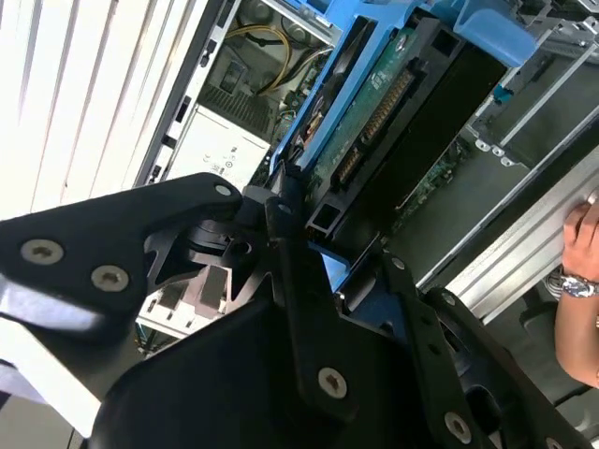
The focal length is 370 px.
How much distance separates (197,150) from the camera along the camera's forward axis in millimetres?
367

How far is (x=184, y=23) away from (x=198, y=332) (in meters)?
0.479

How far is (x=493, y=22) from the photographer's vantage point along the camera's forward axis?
91 millimetres

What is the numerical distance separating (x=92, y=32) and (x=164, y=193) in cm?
48.2

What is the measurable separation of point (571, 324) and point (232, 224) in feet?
2.637

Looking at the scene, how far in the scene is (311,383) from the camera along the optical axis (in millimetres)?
62

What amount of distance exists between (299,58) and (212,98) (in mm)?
142

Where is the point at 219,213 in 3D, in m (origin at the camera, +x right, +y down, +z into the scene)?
(-0.022, -0.003, 0.104)

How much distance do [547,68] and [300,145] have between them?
424mm

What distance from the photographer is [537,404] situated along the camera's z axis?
0.286 feet

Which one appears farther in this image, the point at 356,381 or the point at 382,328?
the point at 382,328

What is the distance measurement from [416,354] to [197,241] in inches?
2.51

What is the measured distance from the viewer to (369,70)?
12.8 centimetres

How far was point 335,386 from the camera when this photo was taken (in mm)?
65

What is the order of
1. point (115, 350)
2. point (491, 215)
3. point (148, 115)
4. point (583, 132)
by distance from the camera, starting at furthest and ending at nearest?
point (148, 115) → point (491, 215) → point (583, 132) → point (115, 350)

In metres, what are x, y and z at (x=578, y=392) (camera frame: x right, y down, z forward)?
(1.700, 1.027, 2.221)

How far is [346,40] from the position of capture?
0.565 ft

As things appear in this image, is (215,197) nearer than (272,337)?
No

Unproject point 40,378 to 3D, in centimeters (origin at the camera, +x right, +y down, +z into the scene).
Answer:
(-4.4, 2.7, 6.3)

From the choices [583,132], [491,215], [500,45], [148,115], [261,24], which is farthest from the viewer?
[148,115]

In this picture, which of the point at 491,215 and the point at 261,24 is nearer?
the point at 491,215

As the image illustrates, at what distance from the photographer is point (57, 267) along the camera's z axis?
0.209ft

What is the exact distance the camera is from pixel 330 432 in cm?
6.1
